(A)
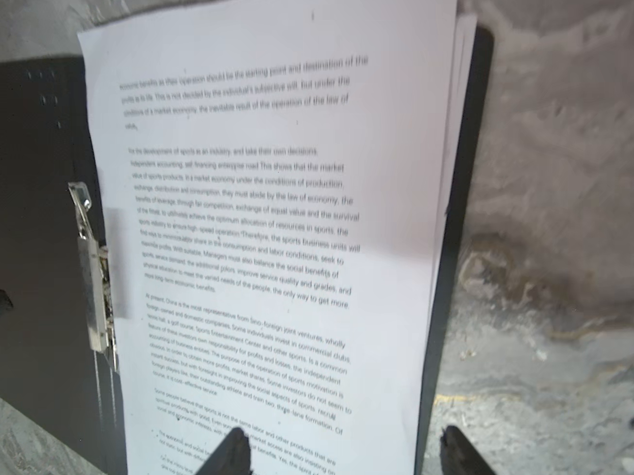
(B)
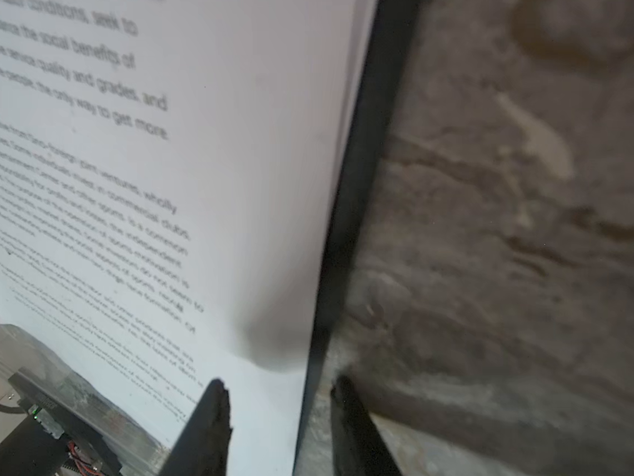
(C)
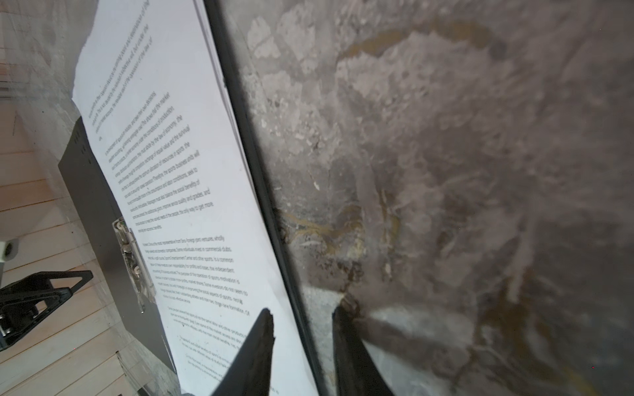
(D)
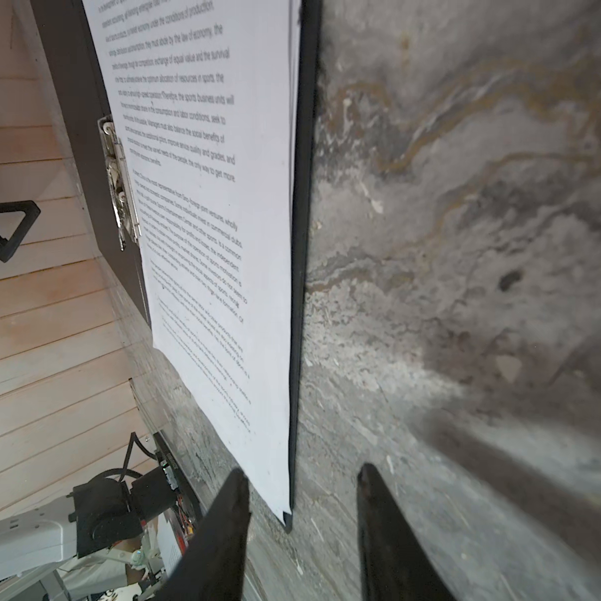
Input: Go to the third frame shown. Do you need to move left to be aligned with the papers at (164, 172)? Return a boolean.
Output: True
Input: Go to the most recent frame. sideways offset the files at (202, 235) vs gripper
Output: 4.8 centimeters to the left.
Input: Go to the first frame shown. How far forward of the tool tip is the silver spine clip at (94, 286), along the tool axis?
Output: Approx. 13.9 centimeters.
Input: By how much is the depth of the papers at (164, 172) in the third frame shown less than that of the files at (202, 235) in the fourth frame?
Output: 3.7 centimeters.
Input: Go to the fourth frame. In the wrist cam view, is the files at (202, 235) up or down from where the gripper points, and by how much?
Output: 3.3 centimeters up.
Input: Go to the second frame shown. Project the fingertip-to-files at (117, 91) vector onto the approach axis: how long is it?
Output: Approx. 1.4 centimeters.
